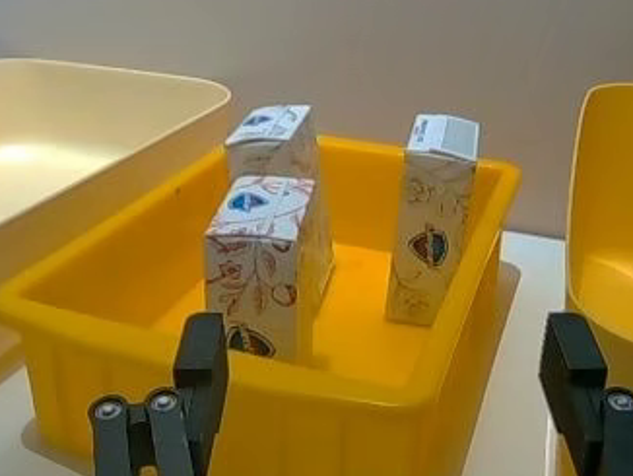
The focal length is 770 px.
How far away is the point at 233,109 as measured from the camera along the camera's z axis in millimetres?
580

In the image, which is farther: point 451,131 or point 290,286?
point 451,131

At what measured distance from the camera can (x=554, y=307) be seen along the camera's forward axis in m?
0.44

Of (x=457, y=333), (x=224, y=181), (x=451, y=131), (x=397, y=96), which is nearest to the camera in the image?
(x=457, y=333)

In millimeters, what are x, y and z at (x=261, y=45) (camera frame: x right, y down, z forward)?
(-40, -140, 548)

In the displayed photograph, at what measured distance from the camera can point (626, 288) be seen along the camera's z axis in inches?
18.02

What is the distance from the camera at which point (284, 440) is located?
0.887 ft

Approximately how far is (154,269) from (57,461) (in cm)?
11.0

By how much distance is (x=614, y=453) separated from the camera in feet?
0.46

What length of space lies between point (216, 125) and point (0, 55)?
0.831 feet

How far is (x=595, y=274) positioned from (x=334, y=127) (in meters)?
0.21

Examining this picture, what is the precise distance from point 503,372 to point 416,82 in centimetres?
21.7

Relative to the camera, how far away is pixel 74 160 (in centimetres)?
62.6

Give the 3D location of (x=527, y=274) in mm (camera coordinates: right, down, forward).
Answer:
(131, 23, 473)

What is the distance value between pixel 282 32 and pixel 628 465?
0.45 meters

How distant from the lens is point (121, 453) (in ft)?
0.47

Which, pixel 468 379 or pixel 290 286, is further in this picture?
pixel 468 379

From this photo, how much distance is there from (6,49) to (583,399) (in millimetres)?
615

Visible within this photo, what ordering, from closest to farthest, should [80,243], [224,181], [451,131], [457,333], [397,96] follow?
[457,333], [80,243], [451,131], [224,181], [397,96]

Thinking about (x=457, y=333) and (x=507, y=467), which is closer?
(x=457, y=333)

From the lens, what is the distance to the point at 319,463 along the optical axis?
0.885 feet

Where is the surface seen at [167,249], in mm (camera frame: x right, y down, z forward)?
(-79, 6, 413)

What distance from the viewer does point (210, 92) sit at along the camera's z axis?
0.56m
